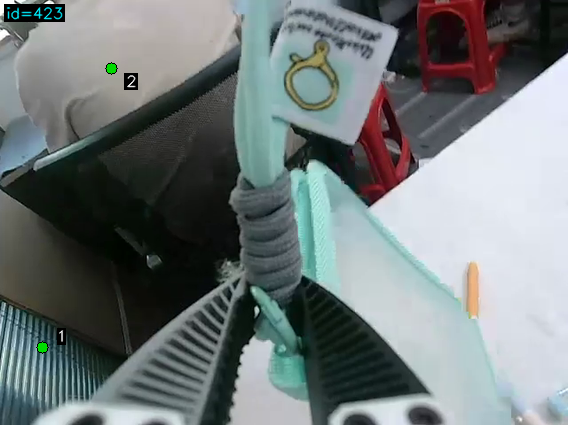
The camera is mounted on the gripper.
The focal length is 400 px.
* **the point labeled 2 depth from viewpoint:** 29 in
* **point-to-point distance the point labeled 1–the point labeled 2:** 27 in
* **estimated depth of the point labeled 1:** 38 in
